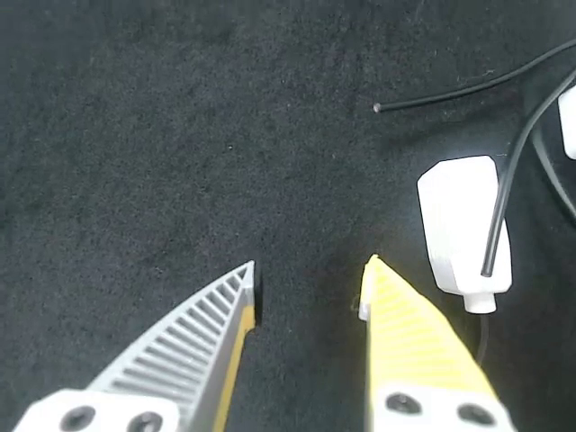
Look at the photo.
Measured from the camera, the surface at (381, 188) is 6.8 inches away.
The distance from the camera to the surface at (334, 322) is 6.5 inches.
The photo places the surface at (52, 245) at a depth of 6.8 inches.
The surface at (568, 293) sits 6.5 inches from the camera.
